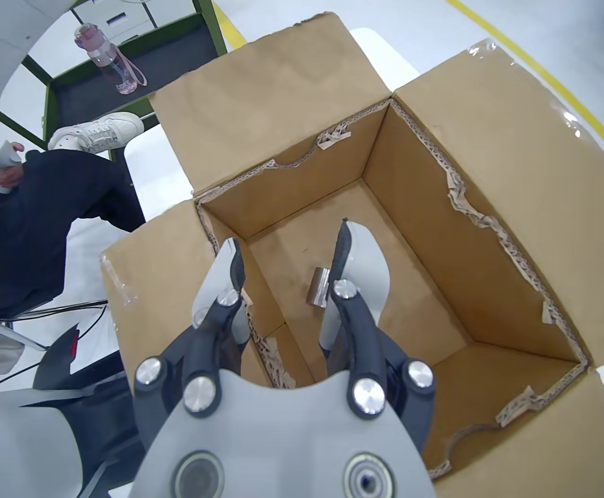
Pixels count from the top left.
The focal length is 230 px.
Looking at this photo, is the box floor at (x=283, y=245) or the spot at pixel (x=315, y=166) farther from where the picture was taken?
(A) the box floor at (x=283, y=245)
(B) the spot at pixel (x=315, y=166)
A
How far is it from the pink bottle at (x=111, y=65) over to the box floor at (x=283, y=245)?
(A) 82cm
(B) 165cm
A
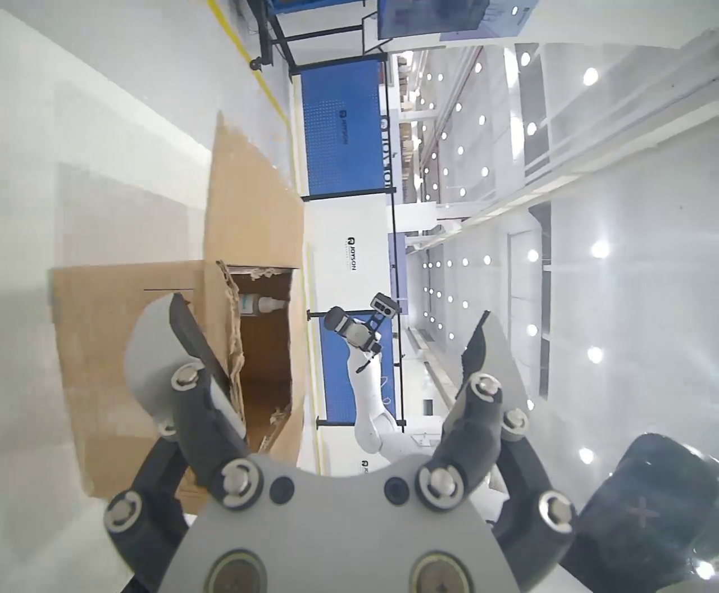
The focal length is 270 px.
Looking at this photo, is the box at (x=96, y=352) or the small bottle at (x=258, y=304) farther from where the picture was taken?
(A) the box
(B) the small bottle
B
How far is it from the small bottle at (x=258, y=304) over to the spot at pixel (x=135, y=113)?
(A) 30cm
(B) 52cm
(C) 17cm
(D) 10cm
A
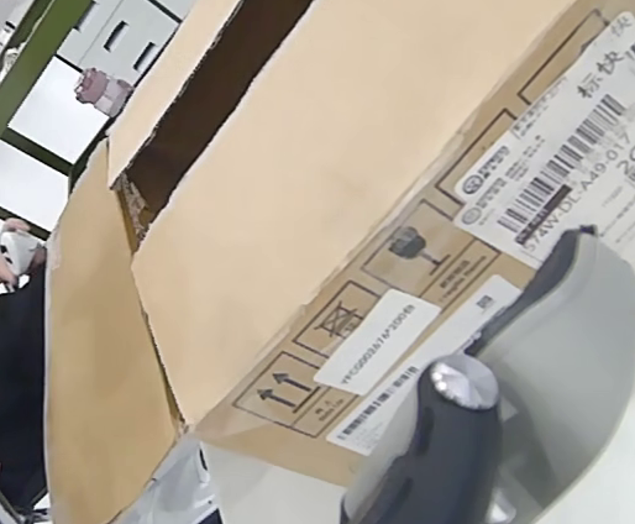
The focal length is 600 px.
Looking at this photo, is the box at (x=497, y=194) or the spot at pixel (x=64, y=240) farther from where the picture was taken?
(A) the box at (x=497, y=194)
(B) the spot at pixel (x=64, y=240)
B
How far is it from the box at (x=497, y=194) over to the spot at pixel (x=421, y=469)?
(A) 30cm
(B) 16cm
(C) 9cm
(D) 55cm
B
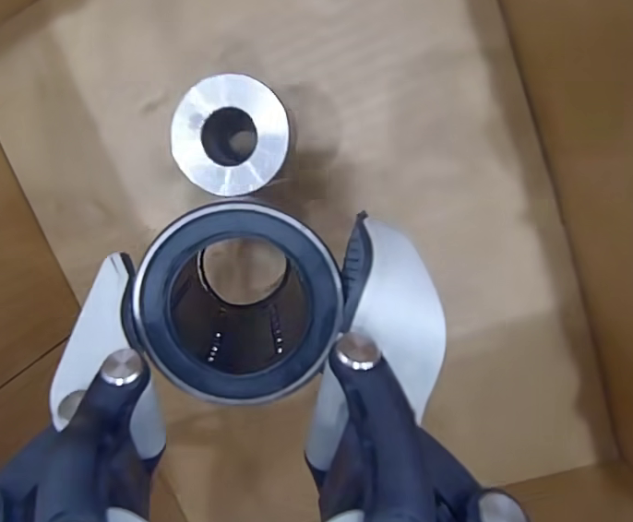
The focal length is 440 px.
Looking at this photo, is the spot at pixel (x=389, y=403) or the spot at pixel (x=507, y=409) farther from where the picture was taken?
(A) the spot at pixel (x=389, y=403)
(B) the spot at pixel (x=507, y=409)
B
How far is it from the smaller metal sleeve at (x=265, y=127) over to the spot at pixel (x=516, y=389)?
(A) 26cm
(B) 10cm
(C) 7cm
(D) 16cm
D
